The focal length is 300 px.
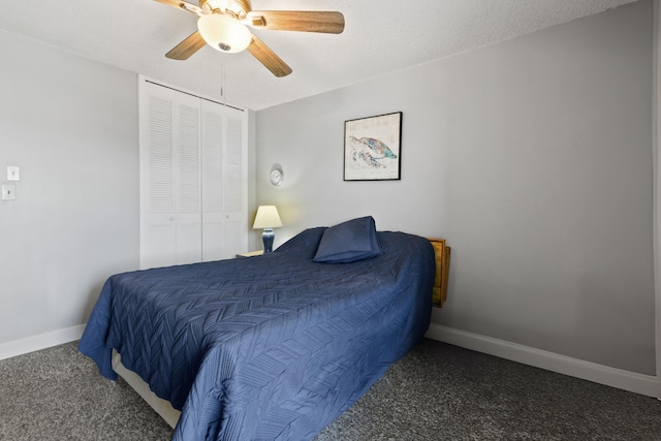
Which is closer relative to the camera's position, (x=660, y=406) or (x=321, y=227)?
(x=660, y=406)

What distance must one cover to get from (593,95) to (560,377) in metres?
1.88

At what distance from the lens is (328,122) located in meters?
3.29

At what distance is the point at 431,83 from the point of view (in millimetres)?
2619

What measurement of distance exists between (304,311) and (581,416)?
5.38 ft

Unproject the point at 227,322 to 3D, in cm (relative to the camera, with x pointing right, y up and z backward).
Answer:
(-42, -41, -122)

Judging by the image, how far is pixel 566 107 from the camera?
207cm

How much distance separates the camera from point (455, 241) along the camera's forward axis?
2.53m

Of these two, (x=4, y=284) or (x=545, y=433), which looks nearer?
(x=545, y=433)

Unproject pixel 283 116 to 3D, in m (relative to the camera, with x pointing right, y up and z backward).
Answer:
(-0.58, 1.28, -3.72)

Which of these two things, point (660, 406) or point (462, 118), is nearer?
point (660, 406)

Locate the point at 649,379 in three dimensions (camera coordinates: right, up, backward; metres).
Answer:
(1.92, -0.96, -1.82)

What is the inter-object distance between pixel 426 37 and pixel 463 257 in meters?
1.73

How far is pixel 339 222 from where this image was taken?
10.5ft

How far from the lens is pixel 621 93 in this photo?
1906mm

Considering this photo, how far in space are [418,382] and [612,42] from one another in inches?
98.6

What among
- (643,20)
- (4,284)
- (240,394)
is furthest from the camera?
(4,284)

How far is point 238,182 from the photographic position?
3830mm

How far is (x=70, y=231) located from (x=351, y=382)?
2.60 metres

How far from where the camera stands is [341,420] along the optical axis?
1.58 metres

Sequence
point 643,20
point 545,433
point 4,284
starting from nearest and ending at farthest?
point 545,433 → point 643,20 → point 4,284

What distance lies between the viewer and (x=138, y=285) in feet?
5.55

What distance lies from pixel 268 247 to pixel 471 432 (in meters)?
2.50
